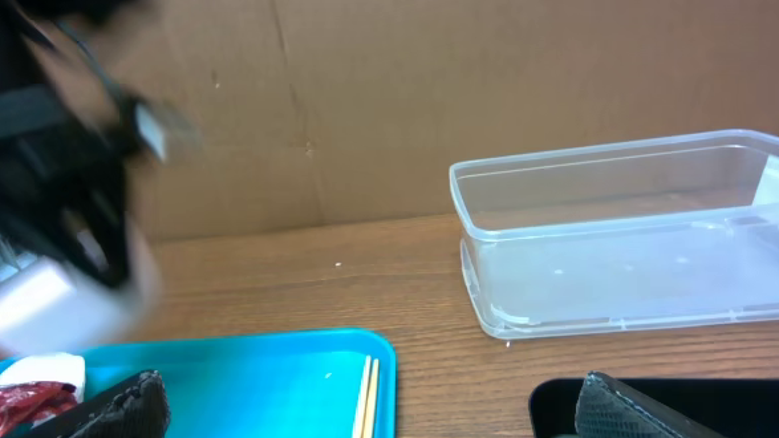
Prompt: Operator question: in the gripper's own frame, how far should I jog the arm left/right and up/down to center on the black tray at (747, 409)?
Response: right 0.218 m; down 0.123 m

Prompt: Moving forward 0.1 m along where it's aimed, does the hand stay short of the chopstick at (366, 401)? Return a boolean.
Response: true

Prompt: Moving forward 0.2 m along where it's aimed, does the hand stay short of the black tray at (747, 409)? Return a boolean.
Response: false

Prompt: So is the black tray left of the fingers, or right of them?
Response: right

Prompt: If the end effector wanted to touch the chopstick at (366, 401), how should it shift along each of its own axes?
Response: left 0.004 m; down 0.177 m; forward 0.171 m

